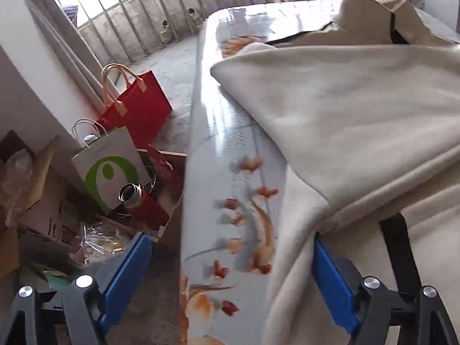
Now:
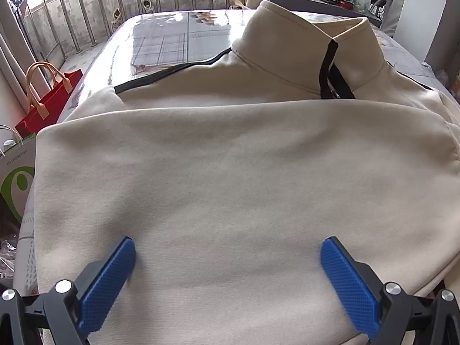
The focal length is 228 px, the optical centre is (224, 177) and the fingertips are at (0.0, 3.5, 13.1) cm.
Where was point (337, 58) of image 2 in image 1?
[396, 24]
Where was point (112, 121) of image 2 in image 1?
[286, 53]
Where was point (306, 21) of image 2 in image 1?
[372, 0]
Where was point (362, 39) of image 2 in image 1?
[408, 11]
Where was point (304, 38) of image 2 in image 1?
[376, 11]
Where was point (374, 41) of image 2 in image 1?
[414, 12]
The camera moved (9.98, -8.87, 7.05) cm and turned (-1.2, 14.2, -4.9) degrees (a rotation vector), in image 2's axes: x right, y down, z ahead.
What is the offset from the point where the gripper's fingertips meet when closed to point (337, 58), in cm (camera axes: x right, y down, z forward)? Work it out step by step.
In image 1: (396, 24)
Lens distortion: too large to triangulate
Estimated depth: about 18.0 cm
Right of the camera: about 11.1 cm
Down from the camera: about -11.7 cm
Offset = (right, down, depth) - fingertips = (11.1, -11.7, 18.0) - (0.0, 3.5, 13.1) = (11.1, -15.2, 4.9) cm
If I closed now, would that point be between the fingertips? no
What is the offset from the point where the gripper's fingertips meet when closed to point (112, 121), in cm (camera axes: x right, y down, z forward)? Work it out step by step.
In image 1: (286, 53)
Lens distortion: too large to triangulate
Estimated depth: about 14.2 cm
Right of the camera: about -7.8 cm
Down from the camera: about -3.9 cm
Offset = (right, down, depth) - fingertips = (-7.8, -3.9, 14.2) - (0.0, 3.5, 13.1) = (-7.8, -7.4, 1.1) cm
If I closed now, would that point be between the fingertips? no
